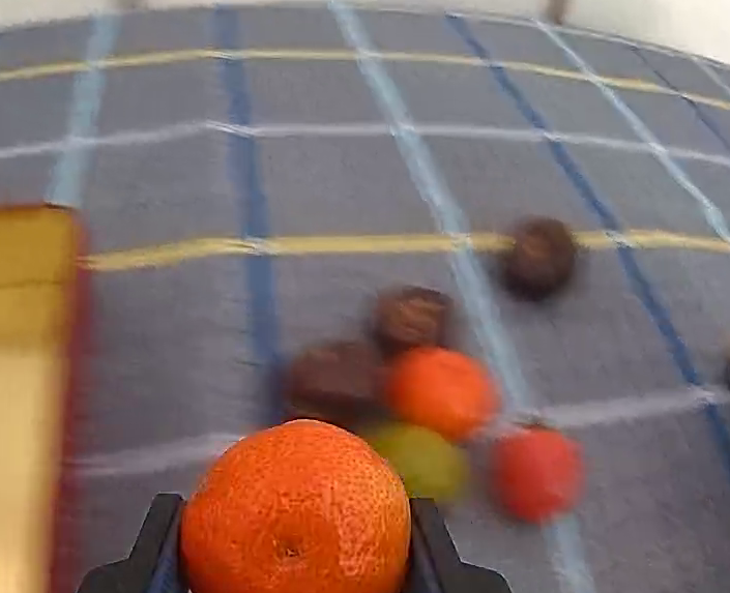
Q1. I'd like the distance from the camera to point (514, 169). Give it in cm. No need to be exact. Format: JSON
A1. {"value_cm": 39}

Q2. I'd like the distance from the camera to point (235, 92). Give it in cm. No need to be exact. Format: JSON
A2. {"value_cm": 41}

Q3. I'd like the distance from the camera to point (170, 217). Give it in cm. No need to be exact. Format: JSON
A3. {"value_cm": 31}

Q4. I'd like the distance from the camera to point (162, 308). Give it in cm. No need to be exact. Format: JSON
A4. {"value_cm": 27}

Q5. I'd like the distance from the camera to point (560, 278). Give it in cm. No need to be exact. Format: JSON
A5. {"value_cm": 30}

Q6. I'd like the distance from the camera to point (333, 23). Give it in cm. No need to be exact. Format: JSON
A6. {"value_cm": 51}

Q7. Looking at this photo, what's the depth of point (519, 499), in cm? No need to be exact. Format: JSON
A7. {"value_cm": 21}

